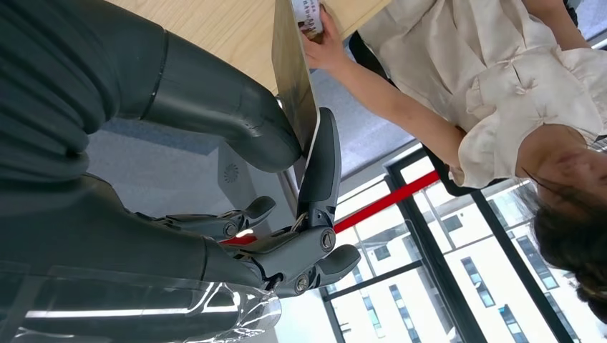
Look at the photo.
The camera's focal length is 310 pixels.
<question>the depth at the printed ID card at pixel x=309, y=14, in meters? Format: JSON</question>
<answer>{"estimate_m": 0.489}</answer>
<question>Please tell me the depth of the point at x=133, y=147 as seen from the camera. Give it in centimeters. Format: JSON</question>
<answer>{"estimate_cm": 183.7}</answer>
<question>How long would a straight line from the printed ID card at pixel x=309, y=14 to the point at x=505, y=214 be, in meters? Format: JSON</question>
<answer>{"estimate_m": 3.365}</answer>
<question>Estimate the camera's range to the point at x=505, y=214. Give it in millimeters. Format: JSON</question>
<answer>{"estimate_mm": 3085}</answer>
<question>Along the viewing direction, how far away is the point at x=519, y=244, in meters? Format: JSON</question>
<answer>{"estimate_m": 2.950}</answer>
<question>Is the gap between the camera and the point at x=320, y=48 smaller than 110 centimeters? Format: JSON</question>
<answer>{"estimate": true}</answer>
